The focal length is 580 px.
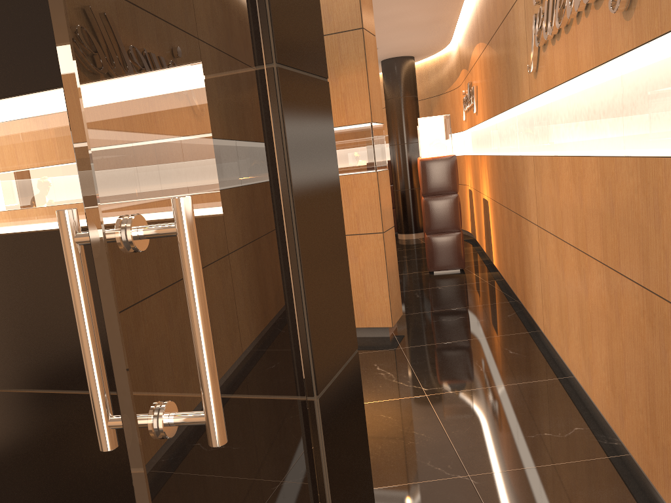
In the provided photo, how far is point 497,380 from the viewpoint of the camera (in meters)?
3.90

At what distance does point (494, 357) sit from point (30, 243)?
3404mm

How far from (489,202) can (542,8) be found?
385 centimetres

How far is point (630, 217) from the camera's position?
2.38 metres

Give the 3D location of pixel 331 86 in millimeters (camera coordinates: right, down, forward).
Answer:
(-30, -1370, 4829)

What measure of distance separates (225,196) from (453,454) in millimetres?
2415

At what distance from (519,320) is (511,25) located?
8.14 feet

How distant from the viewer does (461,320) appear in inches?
211

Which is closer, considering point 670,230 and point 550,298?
point 670,230

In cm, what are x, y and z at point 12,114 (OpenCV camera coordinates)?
(-96, -41, 173)

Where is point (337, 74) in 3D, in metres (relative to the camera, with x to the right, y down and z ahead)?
(0.01, -1.46, 4.80)

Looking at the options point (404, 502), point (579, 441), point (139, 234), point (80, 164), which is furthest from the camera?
point (579, 441)

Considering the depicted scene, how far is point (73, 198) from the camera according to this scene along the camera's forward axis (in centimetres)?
171

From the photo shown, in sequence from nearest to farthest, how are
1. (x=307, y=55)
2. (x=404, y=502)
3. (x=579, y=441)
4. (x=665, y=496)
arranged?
(x=307, y=55)
(x=665, y=496)
(x=404, y=502)
(x=579, y=441)

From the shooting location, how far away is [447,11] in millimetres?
7443

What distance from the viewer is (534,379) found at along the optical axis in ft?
12.6

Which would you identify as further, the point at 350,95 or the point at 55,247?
the point at 350,95

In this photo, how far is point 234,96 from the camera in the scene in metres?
1.17

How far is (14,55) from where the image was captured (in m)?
1.68

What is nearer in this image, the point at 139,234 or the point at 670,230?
the point at 139,234

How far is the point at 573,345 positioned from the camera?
11.6 ft

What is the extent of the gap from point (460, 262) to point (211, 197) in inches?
265

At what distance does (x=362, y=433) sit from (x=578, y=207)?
6.28ft
